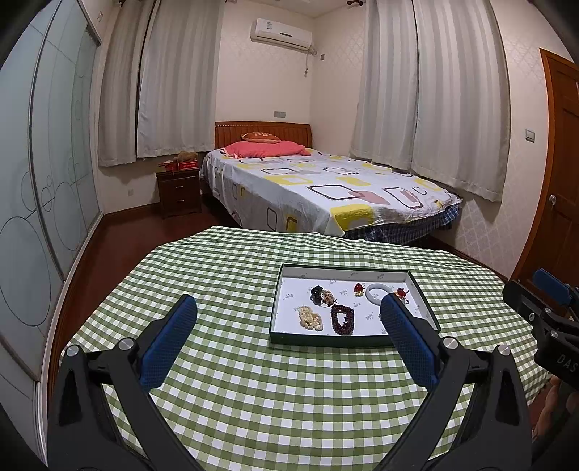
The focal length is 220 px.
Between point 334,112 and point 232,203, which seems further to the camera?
point 334,112

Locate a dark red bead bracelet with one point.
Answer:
(337, 319)

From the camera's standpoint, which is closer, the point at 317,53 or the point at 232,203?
the point at 232,203

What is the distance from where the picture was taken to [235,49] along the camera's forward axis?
1.960 meters

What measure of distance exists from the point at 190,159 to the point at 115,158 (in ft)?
2.879

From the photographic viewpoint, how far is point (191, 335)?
0.353m

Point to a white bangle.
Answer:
[368,295]

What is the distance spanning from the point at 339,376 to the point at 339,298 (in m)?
0.196

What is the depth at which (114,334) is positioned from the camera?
309mm

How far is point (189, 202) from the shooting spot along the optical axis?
2140 mm

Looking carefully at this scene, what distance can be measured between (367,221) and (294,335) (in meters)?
0.641

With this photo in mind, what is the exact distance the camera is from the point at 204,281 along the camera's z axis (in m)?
0.500

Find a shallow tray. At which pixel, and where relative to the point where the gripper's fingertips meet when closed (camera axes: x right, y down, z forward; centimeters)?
[326,341], offset (6.2, 14.5, 21.1)

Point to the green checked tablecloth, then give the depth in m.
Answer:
(290, 399), 0.262 m

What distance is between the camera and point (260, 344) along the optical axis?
355mm

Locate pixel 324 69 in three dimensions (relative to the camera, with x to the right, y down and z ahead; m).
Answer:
(0.474, -2.229, 2.388)

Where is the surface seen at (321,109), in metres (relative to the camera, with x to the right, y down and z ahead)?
(0.434, -1.674, 2.663)

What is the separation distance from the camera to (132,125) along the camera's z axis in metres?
1.659

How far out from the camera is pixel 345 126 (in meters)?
2.409

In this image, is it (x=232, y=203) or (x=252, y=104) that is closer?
(x=232, y=203)

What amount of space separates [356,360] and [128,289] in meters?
0.529
